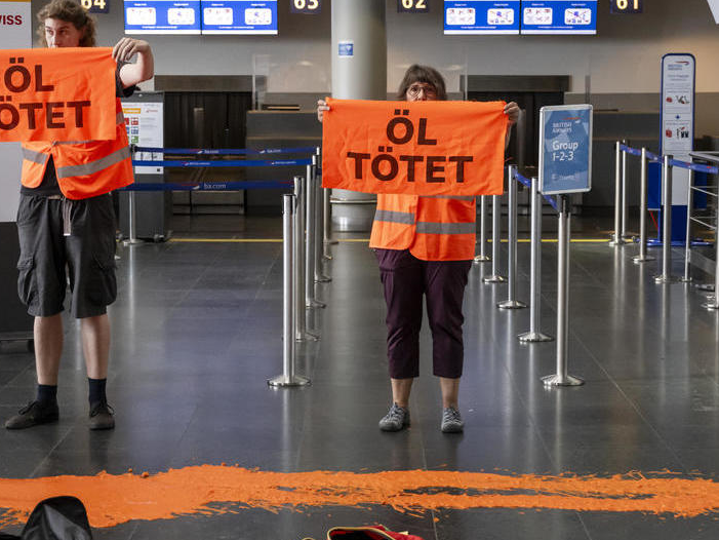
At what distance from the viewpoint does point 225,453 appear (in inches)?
234

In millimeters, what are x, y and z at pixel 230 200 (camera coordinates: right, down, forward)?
(-1998, -1070, 20020)

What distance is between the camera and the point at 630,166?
62.3 feet

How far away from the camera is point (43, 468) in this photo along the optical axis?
566 cm

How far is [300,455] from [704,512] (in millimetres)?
1805

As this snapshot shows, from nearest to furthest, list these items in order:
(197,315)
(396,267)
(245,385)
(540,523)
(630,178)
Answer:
(540,523) → (396,267) → (245,385) → (197,315) → (630,178)

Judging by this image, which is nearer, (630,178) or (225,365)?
(225,365)

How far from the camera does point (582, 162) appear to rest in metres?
9.30

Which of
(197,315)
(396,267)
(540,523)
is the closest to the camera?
(540,523)

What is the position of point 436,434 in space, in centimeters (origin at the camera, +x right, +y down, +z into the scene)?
(37, 80, 630)

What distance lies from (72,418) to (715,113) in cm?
1691

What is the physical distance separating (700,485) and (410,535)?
1621mm

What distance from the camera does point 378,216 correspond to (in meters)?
6.26

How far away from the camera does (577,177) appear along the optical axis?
30.1ft

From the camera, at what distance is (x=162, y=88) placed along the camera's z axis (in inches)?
832

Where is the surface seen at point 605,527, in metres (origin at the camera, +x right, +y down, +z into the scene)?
(0.92, 0.97, 4.92)

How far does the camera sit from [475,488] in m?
5.41

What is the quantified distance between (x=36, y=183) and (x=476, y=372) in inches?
116

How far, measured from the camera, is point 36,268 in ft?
20.5

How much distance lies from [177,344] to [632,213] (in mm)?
11719

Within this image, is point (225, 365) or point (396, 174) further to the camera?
point (225, 365)

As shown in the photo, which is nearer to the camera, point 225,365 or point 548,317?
point 225,365

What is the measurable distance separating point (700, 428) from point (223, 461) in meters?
2.41
